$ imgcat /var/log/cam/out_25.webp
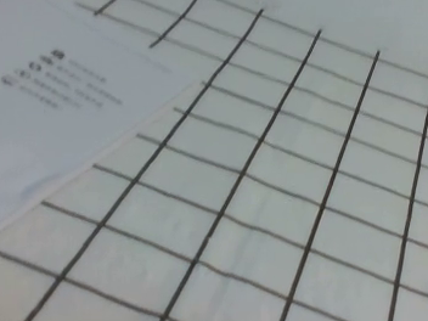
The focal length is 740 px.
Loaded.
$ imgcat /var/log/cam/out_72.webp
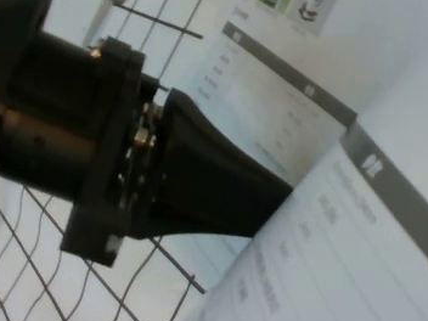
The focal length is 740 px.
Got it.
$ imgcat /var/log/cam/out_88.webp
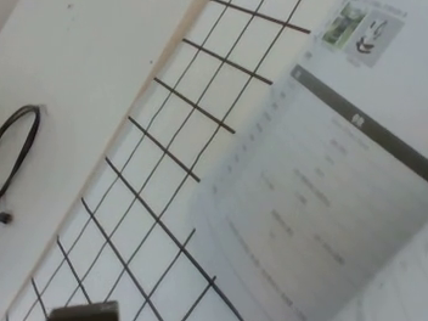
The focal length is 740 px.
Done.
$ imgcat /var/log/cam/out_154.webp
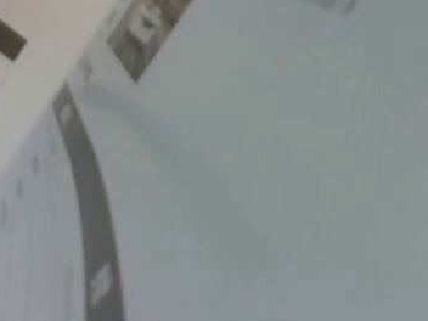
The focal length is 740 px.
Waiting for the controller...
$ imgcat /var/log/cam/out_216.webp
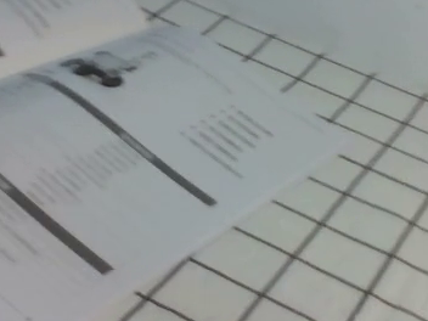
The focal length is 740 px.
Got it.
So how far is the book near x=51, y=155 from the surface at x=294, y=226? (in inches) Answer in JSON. {"estimate_in": 6}
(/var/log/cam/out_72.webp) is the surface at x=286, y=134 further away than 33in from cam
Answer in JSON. {"estimate": false}
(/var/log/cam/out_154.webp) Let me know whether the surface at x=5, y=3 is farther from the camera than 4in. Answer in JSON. {"estimate": true}
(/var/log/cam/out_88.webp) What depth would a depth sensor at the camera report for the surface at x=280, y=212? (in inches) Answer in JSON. {"estimate_in": 15}
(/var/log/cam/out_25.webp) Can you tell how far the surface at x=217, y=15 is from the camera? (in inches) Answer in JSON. {"estimate_in": 21}
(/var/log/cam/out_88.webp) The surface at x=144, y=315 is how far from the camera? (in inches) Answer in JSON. {"estimate_in": 19}
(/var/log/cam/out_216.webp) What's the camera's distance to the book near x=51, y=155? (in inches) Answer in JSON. {"estimate_in": 18}
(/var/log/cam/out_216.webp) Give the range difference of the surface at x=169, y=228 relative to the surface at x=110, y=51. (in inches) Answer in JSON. {"estimate_in": -5}
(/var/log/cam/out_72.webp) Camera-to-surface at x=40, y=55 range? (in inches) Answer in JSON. {"estimate_in": 11}
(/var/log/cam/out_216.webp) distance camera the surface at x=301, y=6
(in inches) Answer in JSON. {"estimate_in": 24}
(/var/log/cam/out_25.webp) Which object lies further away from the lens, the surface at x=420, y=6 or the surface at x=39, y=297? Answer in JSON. {"estimate": "surface at x=420, y=6"}
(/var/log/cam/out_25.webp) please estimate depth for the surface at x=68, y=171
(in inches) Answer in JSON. {"estimate_in": 15}
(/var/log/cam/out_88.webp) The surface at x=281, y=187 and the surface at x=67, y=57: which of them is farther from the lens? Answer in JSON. {"estimate": "surface at x=67, y=57"}
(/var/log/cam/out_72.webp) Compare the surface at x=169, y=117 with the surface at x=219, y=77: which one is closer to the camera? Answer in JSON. {"estimate": "surface at x=169, y=117"}
